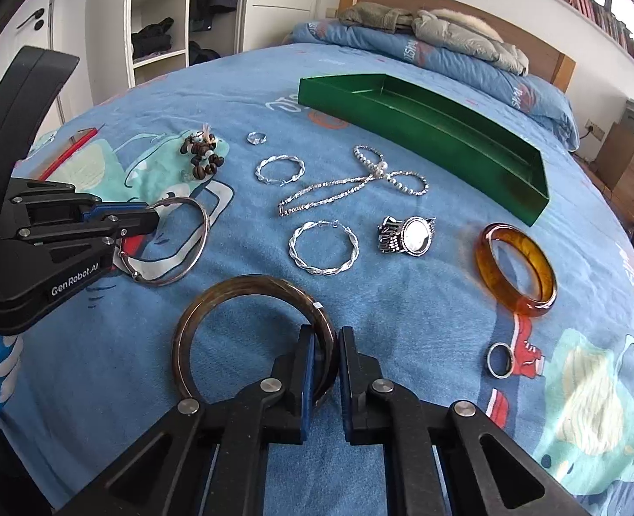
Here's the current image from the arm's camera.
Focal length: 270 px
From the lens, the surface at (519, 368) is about 0.111 m away.
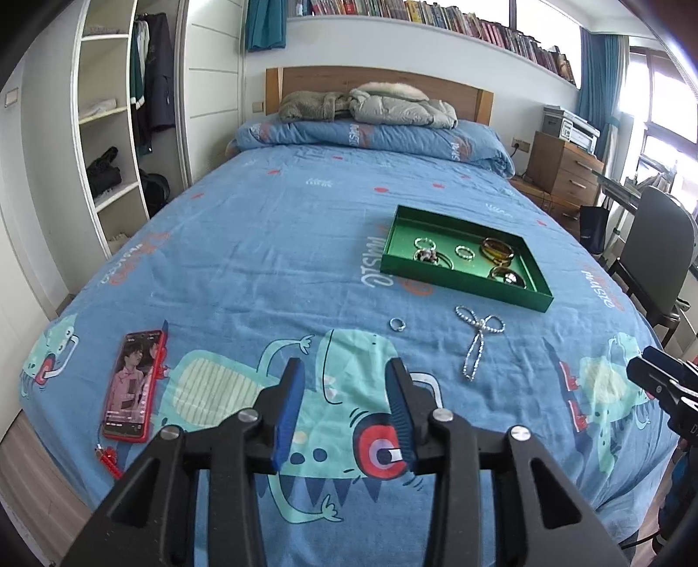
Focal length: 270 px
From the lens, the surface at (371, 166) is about 0.942 m away.
